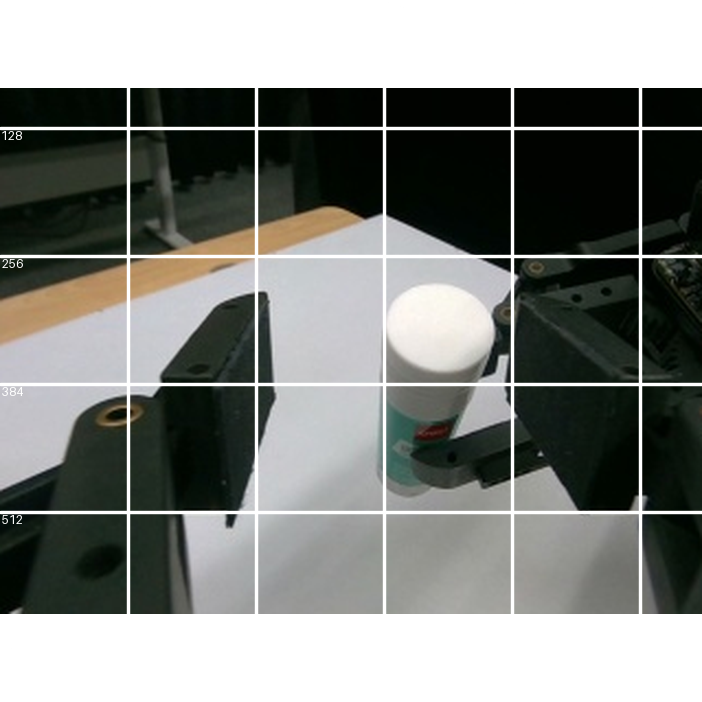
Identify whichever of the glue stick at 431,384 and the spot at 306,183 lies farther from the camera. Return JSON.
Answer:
{"value": "spot at 306,183"}
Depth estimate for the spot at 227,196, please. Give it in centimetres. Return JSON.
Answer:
{"value_cm": 237.0}
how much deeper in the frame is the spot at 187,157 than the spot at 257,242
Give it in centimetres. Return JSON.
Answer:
{"value_cm": 167.2}
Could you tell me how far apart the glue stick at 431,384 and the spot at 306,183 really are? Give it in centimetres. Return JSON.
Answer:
{"value_cm": 156.1}
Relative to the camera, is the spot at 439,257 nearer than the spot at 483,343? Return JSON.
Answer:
{"value": false}
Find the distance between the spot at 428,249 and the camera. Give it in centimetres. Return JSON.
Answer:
{"value_cm": 60.8}
